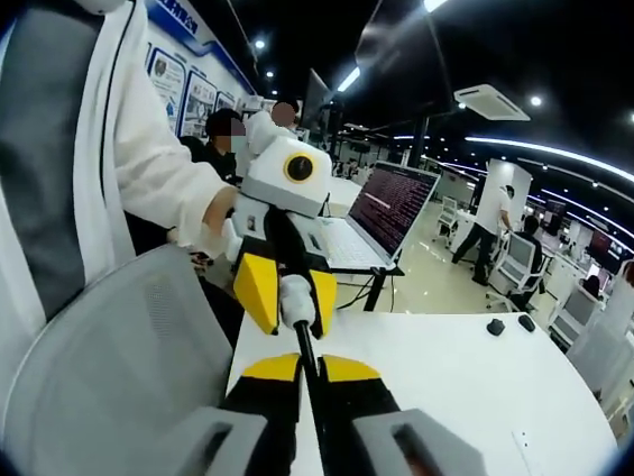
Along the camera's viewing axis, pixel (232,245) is 156 mm out.
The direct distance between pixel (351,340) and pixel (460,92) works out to 3251 mm.
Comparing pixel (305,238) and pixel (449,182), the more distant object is pixel (449,182).
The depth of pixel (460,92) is 2204 mm.
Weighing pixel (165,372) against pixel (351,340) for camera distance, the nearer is pixel (165,372).
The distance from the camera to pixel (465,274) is 3099 mm.
